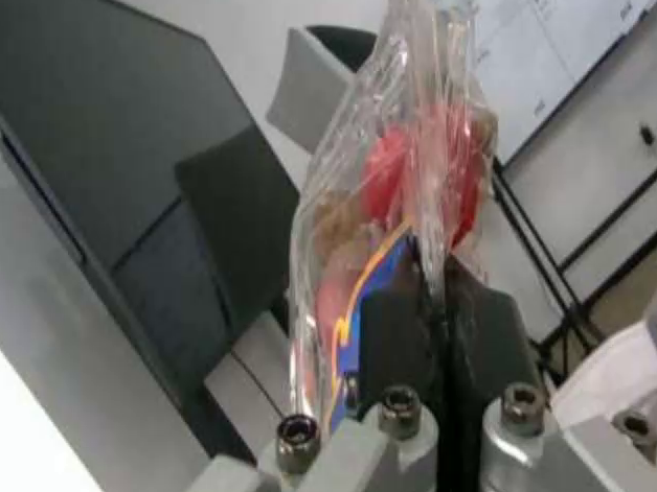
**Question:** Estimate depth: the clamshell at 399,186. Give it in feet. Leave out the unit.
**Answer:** 0.5

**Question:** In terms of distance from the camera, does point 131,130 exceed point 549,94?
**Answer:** No.

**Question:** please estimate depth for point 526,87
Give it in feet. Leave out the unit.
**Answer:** 8.4

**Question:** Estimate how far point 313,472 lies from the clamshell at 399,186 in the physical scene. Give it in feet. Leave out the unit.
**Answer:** 0.3

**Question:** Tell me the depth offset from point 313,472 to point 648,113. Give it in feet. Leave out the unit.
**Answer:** 8.6

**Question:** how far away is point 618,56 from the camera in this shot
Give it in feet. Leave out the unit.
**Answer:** 8.8

